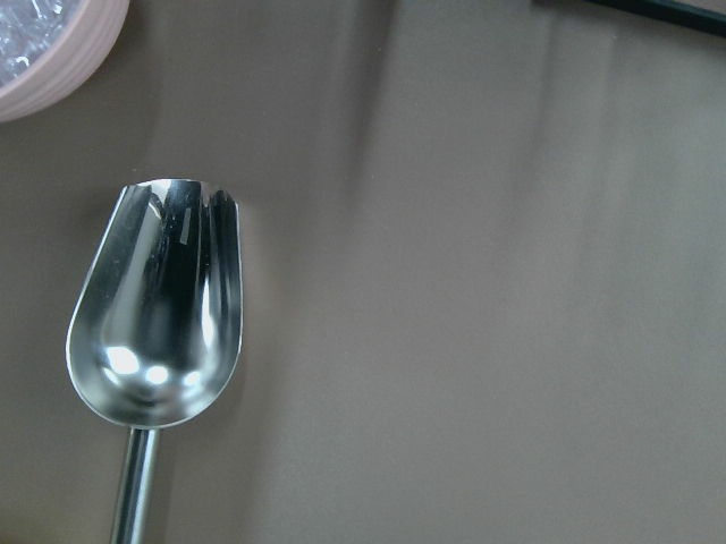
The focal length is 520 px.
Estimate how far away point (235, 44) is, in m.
0.326
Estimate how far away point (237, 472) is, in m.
0.335
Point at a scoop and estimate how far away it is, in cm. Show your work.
Position in the image: (154, 331)
Edge pixels: (68, 331), (224, 387)
Size in the image = √((224 − 68)² + (387 − 331)²) = 166 px
Actual size ≈ 9.4 cm
Depth = focal length × actual size / size in the image = 520 × 9.4 / 166 = 29.4 cm
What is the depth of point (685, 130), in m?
0.330
